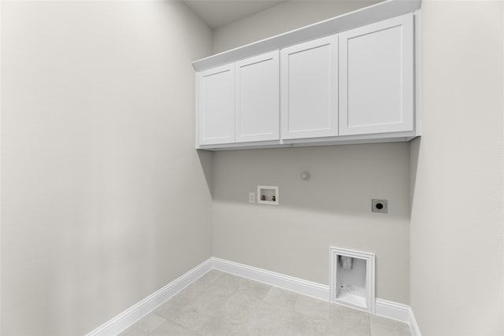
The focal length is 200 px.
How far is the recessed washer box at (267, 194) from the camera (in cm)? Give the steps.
Edges: (256, 195), (278, 195)
Physical span ≈ 23.0 cm
Span in pixels = 278 − 256 = 22 px
Distance from the camera = focal length × physical span / span in pixels = 200 × 23.0 / 22 = 209.1 cm
